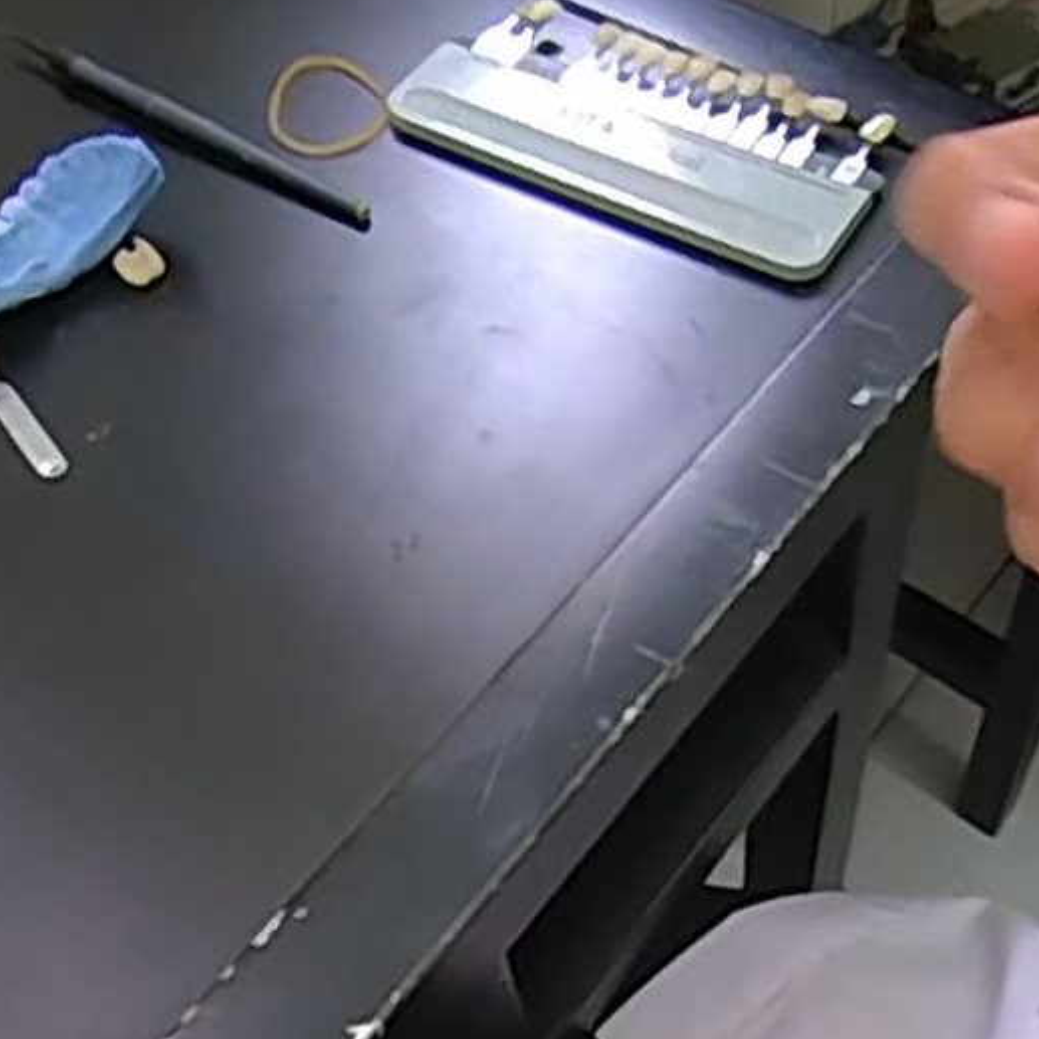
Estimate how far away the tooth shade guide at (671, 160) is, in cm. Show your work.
Endpoints: (431, 51), (869, 214)
Physical span ≈ 14.1 cm
Span in the image = √((869 − 431)² + (214 − 51)²) = 467 px
Focal length ≈ 1450 px
Depth = focal length × physical span / span in the image = 1450 × 14.1 / 467 = 43.8 cm
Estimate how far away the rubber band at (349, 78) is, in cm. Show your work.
Endpoints: (265, 107), (388, 107)
Physical span ≈ 3.9 cm
Span in the image = 388 − 265 = 123 px
Depth = focal length × physical span / span in the image = 1450 × 3.9 / 123 = 46.0 cm
